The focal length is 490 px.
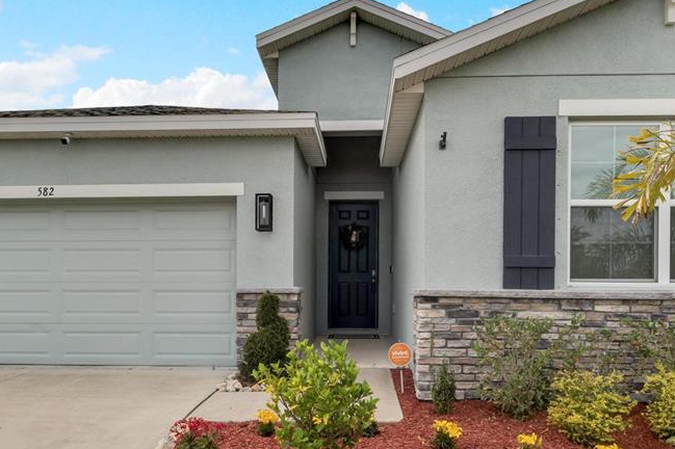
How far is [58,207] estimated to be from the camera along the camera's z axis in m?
6.87

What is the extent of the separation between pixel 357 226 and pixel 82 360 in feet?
16.6

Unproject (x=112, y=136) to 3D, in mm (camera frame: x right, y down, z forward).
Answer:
(-2977, -1147, 6600)

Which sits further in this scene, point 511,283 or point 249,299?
point 249,299

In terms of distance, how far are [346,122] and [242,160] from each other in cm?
278

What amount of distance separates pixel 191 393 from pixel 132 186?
2.94 metres

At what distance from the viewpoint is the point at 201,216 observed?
6.75 m

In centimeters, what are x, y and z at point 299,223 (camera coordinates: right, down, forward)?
(-55, 1, 705)

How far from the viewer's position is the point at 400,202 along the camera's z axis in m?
7.90

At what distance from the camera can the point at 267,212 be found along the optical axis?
641 cm

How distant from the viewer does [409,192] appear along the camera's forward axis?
6.70 m

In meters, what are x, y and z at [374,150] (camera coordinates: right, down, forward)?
(0.73, -1.41, 9.45)

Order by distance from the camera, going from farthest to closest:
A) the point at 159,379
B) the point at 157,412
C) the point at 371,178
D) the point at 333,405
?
the point at 371,178 > the point at 159,379 > the point at 157,412 > the point at 333,405

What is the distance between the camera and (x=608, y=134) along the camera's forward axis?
507 centimetres

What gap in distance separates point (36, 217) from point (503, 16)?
6460mm

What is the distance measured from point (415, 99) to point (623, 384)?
3672 mm

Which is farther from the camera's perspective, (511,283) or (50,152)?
(50,152)

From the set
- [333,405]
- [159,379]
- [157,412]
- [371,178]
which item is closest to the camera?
[333,405]

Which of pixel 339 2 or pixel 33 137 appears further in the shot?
pixel 339 2

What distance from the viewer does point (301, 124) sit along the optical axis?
257 inches

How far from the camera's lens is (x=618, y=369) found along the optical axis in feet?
15.4

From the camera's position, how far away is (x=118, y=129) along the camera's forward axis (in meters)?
6.46

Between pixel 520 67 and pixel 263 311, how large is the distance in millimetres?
4102
